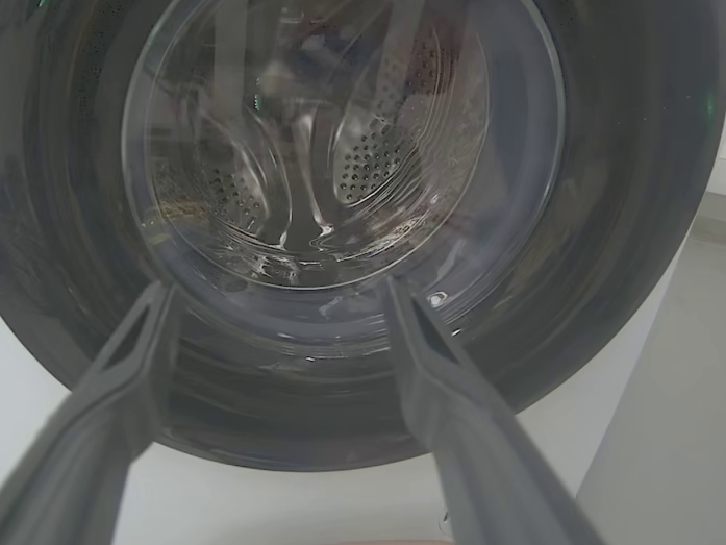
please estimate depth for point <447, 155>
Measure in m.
Around 0.401 m.
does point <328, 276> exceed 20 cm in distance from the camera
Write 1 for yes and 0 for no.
1
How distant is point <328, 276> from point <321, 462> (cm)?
My estimate is 15.3 cm.
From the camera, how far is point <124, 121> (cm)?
I'd estimate 30.3 cm.
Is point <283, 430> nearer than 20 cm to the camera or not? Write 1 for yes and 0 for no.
0
